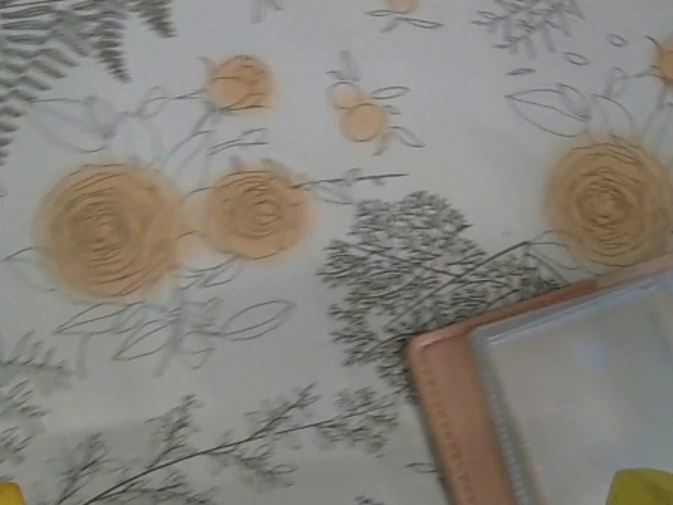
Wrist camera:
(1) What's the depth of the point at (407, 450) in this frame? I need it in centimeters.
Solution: 15.7
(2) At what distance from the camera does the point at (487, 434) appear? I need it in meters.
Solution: 0.157
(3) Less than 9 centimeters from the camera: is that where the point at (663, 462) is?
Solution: nope
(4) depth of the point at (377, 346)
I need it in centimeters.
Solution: 16.2
